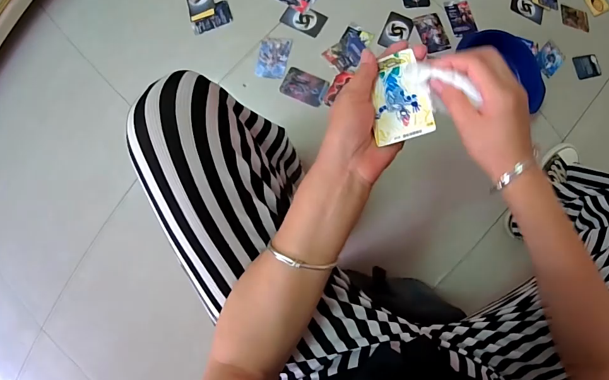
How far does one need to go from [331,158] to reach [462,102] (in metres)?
0.12

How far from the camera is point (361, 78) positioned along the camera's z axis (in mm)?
339

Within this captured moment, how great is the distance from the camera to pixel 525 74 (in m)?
0.67

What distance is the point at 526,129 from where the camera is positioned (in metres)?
0.28

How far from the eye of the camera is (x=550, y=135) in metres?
0.72

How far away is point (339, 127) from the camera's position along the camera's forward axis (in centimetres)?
32.5

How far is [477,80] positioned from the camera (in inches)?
10.89

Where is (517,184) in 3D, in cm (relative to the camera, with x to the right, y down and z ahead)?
(17.6, -0.7, 29.0)

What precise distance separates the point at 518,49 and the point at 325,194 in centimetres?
63.0

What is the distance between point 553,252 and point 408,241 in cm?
44.4

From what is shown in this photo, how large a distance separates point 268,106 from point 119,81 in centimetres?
33.3

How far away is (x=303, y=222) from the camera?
0.33 m

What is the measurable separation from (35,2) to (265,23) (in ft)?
2.14

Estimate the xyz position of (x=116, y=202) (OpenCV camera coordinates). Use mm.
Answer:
(-402, 19, 759)

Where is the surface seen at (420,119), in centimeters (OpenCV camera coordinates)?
(10.0, -6.2, 32.3)

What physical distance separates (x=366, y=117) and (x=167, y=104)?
17.1cm

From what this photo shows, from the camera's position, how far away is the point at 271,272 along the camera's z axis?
0.33m

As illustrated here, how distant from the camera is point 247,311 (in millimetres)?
327
